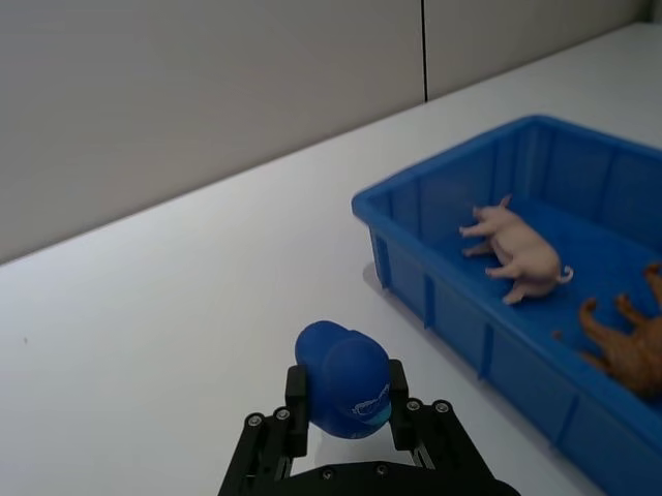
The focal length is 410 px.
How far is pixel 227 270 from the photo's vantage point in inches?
13.55

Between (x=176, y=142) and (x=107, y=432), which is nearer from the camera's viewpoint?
(x=107, y=432)

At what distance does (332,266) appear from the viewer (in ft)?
1.073

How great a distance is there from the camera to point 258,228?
0.384 m

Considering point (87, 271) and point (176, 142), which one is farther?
point (176, 142)

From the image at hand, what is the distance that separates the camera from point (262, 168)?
0.474 meters

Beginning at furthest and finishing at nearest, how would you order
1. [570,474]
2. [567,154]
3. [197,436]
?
1. [567,154]
2. [197,436]
3. [570,474]

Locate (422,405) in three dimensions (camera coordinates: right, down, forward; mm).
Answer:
(35, 63, 157)

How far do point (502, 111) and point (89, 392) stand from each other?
19.87 inches

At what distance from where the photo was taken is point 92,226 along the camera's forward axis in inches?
17.27

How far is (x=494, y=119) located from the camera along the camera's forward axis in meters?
0.481

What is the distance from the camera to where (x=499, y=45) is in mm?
579

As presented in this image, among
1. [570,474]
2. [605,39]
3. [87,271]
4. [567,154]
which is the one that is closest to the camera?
[570,474]

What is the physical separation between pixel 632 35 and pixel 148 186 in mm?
743

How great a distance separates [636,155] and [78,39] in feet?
1.486

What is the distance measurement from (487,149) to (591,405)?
0.200 m

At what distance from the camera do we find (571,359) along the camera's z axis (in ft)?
0.497

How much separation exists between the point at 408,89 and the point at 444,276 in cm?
41.6

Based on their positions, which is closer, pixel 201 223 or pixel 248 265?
pixel 248 265

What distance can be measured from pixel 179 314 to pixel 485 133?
26.9cm

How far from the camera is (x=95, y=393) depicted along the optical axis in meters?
0.266

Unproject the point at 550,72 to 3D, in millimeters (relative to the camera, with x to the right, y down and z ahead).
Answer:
(306, -238, 567)

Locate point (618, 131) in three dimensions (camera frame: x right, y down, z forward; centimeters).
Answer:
(29.4, -11.4, 41.6)
